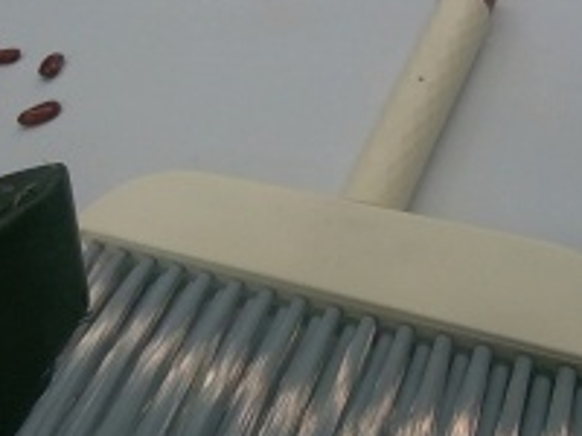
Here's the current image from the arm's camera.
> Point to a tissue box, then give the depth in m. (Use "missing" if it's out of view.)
missing
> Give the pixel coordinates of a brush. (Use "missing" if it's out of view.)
[373, 263]
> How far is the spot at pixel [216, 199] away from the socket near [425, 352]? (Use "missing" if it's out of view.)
missing
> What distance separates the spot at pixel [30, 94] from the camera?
0.281 meters.
